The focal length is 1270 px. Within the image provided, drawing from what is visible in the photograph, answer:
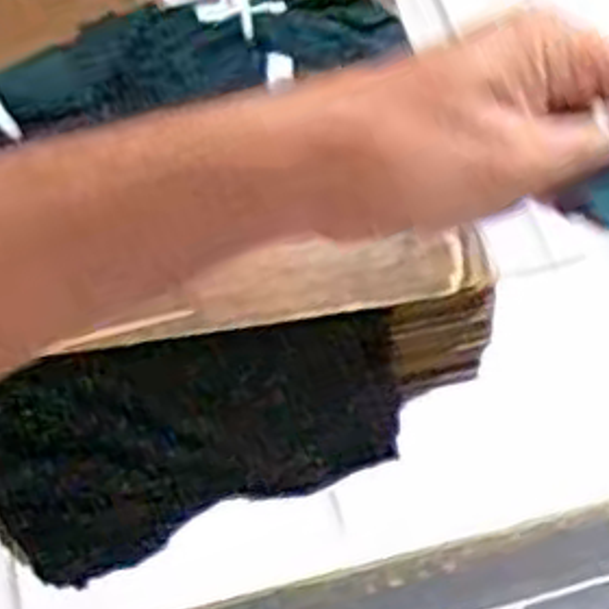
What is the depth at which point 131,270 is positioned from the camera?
0.412m

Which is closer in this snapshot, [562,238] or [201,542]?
[201,542]

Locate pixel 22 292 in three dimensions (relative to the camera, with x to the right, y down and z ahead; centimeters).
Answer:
(-8.9, -0.4, 41.1)

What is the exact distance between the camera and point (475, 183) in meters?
0.388

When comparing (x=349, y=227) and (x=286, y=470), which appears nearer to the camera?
(x=349, y=227)

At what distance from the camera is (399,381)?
5.473 ft

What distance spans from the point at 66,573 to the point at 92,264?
4.188 feet

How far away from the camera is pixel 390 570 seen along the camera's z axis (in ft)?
2.452

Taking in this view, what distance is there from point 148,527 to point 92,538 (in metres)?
0.071

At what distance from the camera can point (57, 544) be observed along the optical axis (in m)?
1.604

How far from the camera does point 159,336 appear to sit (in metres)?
1.506

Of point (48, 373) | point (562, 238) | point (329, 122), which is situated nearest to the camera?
point (329, 122)

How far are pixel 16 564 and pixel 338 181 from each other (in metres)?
1.324

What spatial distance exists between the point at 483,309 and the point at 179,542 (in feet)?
1.605

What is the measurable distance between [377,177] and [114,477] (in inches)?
50.01

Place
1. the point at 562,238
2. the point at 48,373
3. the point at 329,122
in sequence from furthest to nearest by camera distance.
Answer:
the point at 562,238
the point at 48,373
the point at 329,122

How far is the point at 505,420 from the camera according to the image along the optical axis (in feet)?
5.699

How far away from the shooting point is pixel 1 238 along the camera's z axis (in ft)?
1.318

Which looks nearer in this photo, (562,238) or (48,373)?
(48,373)

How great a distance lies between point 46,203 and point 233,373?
1193 millimetres

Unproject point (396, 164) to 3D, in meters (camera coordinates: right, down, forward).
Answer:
(0.028, -0.042, 0.382)

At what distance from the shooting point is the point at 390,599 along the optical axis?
2.419 feet

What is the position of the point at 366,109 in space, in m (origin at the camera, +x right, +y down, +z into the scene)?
(0.018, -0.057, 0.374)
